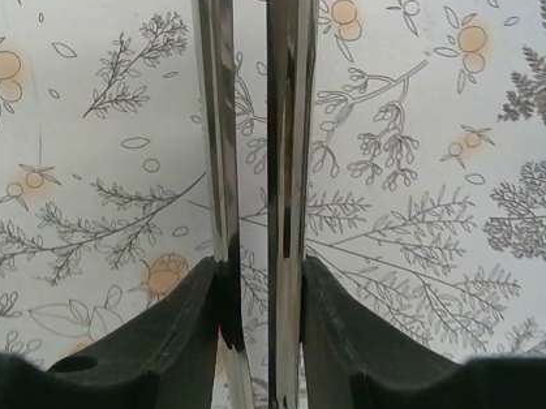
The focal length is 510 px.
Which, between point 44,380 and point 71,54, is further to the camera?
point 71,54

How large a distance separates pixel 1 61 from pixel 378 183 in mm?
162

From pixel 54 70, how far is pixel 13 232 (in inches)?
2.69

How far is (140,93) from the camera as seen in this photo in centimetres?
20.7

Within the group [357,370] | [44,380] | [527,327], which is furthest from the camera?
[527,327]

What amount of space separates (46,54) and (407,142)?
154 mm

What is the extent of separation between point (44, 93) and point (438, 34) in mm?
165

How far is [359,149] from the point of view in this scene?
222mm

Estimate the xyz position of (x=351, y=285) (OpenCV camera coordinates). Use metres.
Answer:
(0.035, 0.037, 0.231)

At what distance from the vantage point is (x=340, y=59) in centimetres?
21.5

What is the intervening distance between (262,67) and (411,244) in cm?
10.2

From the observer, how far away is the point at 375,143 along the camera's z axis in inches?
8.76

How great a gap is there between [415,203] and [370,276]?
38 millimetres

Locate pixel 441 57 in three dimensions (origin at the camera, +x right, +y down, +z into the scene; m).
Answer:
(0.072, -0.063, 0.220)

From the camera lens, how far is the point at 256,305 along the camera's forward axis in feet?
0.74

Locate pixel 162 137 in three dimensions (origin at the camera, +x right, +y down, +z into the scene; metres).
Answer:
(-0.046, -0.028, 0.211)

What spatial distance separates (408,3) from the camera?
215mm

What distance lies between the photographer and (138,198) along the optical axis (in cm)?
21.3

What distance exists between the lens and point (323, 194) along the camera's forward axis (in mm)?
223

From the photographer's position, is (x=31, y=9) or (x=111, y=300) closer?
(x=31, y=9)

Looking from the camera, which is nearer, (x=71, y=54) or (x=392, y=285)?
(x=71, y=54)

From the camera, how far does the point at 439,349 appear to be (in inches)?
9.52

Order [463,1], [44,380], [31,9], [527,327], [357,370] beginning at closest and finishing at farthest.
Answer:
[44,380] → [357,370] → [31,9] → [463,1] → [527,327]
